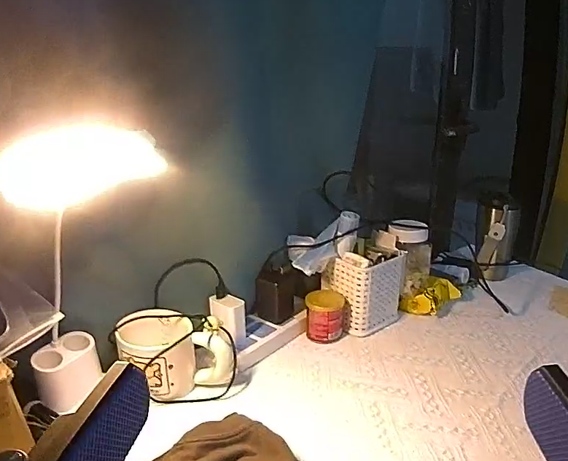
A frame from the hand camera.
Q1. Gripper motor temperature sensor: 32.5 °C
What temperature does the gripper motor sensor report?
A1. 32.5 °C

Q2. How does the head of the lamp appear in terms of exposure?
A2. The lamp head is so bright that it appears overexposed and washed out.

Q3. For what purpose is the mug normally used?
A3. Holding drinks.

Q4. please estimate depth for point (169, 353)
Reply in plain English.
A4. About 48.5 cm.

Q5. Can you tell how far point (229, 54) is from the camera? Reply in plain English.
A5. 45.4 cm from the camera.

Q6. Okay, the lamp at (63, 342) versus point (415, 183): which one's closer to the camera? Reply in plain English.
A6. The lamp at (63, 342) is closer.

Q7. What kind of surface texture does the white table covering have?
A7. The white covering has a raised, quilted-looking pattern.

